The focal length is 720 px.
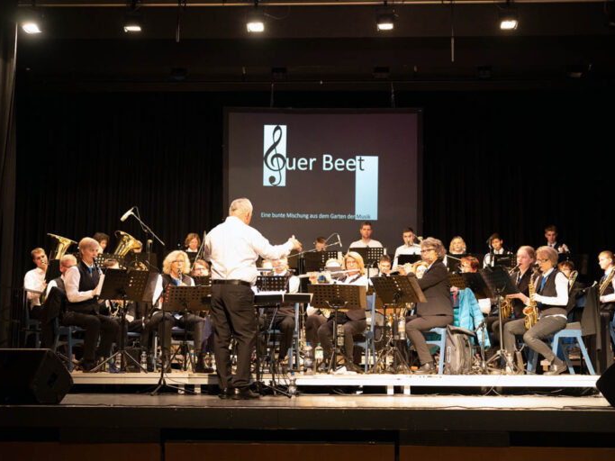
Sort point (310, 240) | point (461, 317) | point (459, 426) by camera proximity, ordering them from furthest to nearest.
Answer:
point (310, 240)
point (461, 317)
point (459, 426)

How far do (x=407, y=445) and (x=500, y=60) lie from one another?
7060mm

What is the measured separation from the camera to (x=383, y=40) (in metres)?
10.0

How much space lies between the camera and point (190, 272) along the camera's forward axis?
853 centimetres

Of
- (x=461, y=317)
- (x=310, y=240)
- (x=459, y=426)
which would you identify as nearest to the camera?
(x=459, y=426)

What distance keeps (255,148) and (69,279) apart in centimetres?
504

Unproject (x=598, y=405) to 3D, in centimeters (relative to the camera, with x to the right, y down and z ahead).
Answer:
(200, 121, 490)

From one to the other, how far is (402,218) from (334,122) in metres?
1.91

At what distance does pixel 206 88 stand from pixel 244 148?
4.41 ft

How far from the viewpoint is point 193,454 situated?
4.42m

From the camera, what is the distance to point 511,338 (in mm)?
7089

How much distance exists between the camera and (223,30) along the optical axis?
384 inches

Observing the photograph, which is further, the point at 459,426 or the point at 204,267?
the point at 204,267

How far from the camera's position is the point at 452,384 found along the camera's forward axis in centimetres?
601

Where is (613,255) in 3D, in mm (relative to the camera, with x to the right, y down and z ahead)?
(3850, 311, 8947)

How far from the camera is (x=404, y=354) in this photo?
24.2ft

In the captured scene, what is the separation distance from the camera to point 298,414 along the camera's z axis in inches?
174

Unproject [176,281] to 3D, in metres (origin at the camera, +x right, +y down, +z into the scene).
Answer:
(-1.44, 0.56, 7.95)

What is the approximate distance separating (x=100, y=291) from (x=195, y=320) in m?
1.27

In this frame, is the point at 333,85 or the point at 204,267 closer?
the point at 204,267

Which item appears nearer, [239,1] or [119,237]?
[239,1]

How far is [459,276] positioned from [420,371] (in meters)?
1.13

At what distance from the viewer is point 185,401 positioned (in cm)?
516
